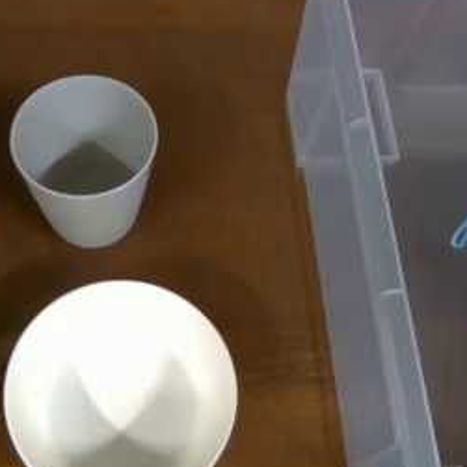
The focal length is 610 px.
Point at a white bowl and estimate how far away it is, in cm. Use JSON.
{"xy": [121, 389], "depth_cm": 35.7}
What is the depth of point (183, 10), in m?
0.458
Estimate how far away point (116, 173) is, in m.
0.396
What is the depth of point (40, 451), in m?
0.326
